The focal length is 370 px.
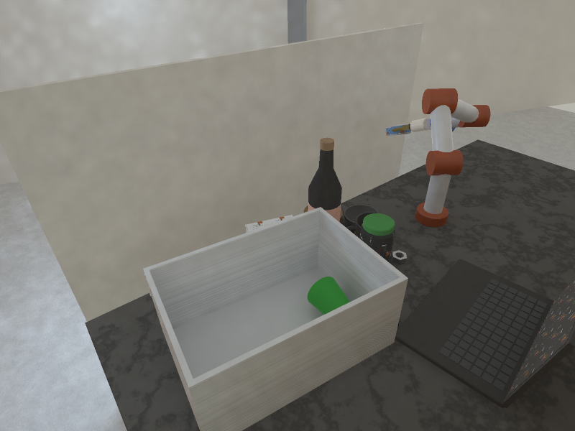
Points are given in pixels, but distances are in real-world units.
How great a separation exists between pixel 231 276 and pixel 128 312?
0.241 meters

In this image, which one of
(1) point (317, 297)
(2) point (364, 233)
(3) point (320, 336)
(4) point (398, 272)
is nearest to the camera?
(3) point (320, 336)

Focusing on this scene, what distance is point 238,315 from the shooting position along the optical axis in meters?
0.783

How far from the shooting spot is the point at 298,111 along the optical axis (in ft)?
4.401

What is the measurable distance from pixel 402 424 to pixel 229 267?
1.339 ft

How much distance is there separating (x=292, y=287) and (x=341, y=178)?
90.4 centimetres

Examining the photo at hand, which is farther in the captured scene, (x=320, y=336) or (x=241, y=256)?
(x=241, y=256)

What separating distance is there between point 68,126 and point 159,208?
13.69 inches

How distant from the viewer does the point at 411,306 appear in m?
0.799

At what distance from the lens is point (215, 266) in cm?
73.4

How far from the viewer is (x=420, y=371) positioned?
0.673m

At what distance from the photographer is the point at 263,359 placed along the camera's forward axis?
1.733 feet

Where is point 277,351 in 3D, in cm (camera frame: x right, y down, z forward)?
(-1.4, 19.6, 53.7)

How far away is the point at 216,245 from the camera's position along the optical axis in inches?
28.05

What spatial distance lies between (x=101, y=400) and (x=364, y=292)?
129.1cm

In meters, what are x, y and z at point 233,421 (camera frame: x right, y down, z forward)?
(-0.081, 0.313, 0.568)

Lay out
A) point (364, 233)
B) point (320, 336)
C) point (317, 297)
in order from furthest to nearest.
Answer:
point (364, 233)
point (317, 297)
point (320, 336)

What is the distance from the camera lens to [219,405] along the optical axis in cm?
52.8

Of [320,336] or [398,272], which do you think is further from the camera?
[398,272]

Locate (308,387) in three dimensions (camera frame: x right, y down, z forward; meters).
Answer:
(0.036, 0.293, 0.637)

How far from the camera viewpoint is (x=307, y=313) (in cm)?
78.4
